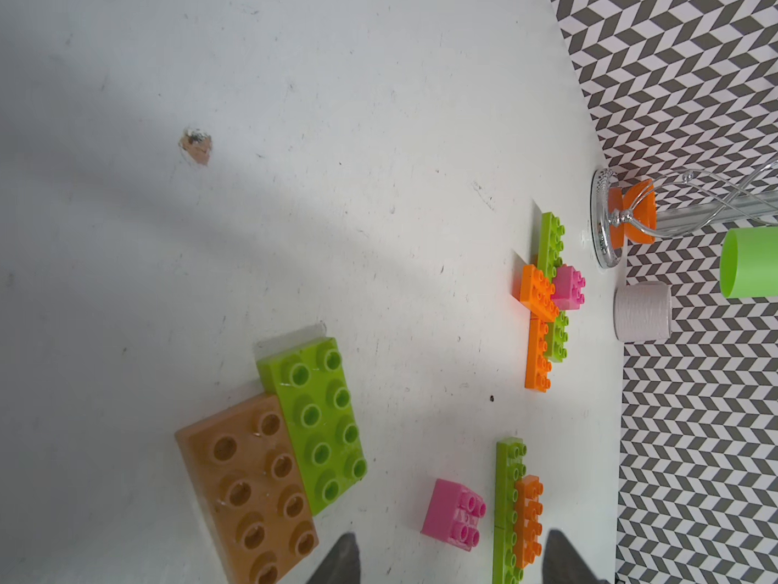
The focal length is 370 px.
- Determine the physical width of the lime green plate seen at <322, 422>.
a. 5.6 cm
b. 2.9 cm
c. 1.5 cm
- b. 2.9 cm
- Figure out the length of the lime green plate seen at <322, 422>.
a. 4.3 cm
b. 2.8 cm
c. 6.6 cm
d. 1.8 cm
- c. 6.6 cm
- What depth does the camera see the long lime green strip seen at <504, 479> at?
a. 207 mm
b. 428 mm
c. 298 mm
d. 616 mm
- c. 298 mm
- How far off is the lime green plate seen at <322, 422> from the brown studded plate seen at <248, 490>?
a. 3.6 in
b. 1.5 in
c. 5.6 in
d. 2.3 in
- b. 1.5 in
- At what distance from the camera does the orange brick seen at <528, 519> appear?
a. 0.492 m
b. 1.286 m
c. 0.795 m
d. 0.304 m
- d. 0.304 m
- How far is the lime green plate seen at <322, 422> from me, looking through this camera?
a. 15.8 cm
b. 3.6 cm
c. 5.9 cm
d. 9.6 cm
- a. 15.8 cm
